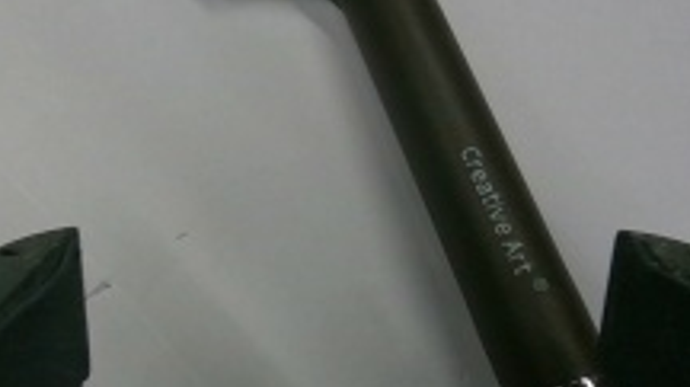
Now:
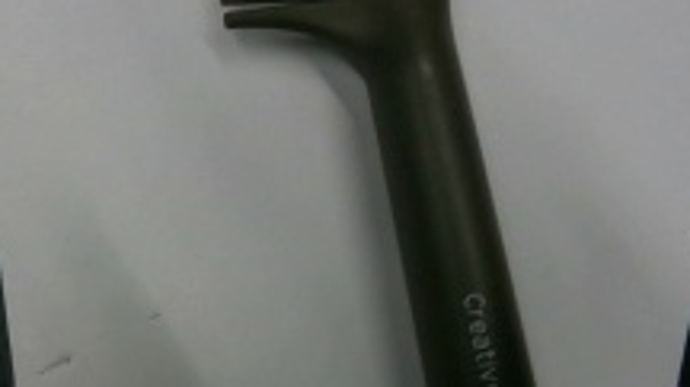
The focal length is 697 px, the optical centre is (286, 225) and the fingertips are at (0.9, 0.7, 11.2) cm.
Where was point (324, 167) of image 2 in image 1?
[315, 86]
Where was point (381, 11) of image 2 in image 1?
out of view
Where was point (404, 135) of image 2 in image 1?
[379, 32]
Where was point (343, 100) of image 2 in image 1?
[323, 28]
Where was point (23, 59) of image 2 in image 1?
[32, 36]
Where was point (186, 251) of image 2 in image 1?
[201, 176]
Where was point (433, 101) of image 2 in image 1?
out of view
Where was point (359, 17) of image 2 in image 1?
out of view
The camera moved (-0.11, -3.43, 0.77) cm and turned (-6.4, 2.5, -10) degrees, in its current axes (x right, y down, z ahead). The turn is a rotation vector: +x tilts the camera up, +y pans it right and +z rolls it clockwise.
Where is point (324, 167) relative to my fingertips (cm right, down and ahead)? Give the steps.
In image 1: (315, 86)
Lens distortion: small
Without the rotation = (315, 86) rotated by (6.4, -2.5, 10) degrees = (316, 8)
Shift in y = 8 - 167 = -159 px
Pixels from centre = 8 - 225 = -217 px
Depth = (focal length × move down - pixels from centre × move ahead) / shift = (697 × (-3.43) - (-217) × 0.77) / (-159) = (-2390.71 - (-167.09)) / (-159) = -2223.62 / (-159) = 14.0 cm
Right of the camera = (x - centre x) × depth / focal length = (324 - 286) × 14.0 / 697 = 0.8 cm
Down from the camera = (y - centre y) × depth / focal length = (167 - 225) × 14.0 / 697 = -1.2 cm
From the fingertips = (right, down, depth) - fingertips = (0.8, -1.2, 14.0) - (0.9, 0.7, 11.2) = (-0.1, -1.9, 2.8) cm
If I closed now, would that point be between the fingertips? no
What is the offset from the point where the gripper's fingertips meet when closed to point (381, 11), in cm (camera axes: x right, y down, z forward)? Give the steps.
In image 1: out of view, so can't triangulate
Depth by eye ≈ 13.4 cm
Right of the camera = (x - centre x) × depth / focal length = (381 - 286) × 13.4 / 697 = 1.8 cm
Down from the camera = (y - centre y) × depth / focal length = (11 - 225) × 13.4 / 697 = -4.1 cm
From the fingertips = (right, down, depth) - fingertips = (1.8, -4.1, 13.4) - (0.9, 0.7, 11.2) = (0.9, -4.8, 2.2) cm
If I closed now, would that point be between the fingertips? no
